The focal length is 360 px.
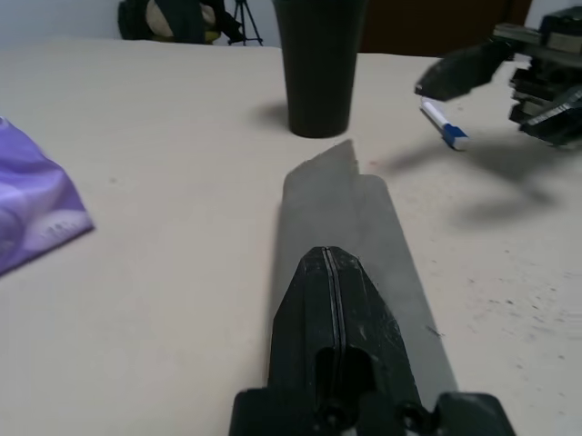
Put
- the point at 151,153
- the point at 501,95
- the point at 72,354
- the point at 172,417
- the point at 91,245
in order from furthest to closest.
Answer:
the point at 501,95, the point at 151,153, the point at 91,245, the point at 72,354, the point at 172,417

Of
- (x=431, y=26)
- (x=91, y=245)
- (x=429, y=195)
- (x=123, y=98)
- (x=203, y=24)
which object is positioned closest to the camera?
(x=91, y=245)

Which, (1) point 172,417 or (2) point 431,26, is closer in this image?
(1) point 172,417

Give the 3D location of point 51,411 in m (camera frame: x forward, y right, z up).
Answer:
(0.138, -0.095, -0.075)

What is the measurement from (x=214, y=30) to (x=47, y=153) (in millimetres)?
1398

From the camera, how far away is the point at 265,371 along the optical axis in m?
0.147

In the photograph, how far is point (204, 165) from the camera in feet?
0.992

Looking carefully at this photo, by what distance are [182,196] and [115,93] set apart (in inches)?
12.56

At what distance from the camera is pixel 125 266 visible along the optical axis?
20.4 centimetres

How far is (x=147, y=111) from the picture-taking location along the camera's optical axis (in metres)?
0.420

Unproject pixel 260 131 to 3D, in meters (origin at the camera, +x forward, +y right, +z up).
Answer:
(0.358, -0.032, 0.090)

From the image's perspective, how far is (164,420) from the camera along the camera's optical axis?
0.134 m

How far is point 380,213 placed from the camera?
0.180 metres

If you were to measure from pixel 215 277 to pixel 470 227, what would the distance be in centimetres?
15.8

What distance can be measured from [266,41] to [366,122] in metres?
1.996

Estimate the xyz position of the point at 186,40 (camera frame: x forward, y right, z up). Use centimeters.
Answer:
(139.4, -41.9, 71.4)

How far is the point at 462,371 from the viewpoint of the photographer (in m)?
0.145

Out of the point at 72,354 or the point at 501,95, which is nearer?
the point at 72,354

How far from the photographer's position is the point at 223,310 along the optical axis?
17.6 centimetres

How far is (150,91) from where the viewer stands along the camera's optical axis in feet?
1.603

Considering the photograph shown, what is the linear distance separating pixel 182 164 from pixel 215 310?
0.169 metres

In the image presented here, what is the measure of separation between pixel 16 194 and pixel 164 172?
119 millimetres

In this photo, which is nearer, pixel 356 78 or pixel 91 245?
pixel 91 245
